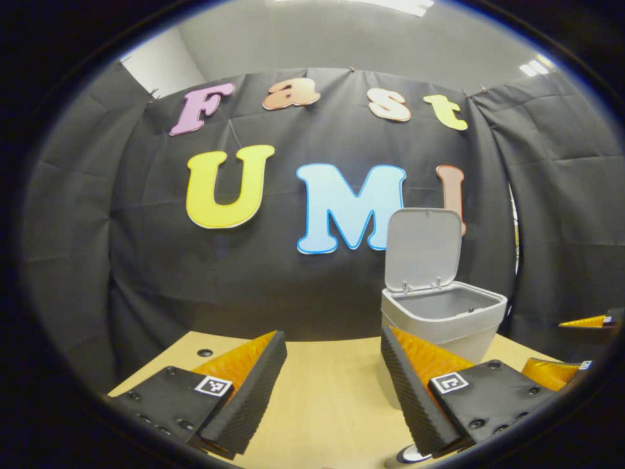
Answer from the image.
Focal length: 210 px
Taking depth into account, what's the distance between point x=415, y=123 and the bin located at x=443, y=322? roughly 844 mm
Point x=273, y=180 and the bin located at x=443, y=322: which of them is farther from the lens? point x=273, y=180
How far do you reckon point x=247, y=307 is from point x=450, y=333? roughly 633 mm
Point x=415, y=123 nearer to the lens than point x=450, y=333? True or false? false
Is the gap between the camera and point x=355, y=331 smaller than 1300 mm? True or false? true
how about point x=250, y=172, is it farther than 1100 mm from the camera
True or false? false
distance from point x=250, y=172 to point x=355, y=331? roughly 746 mm
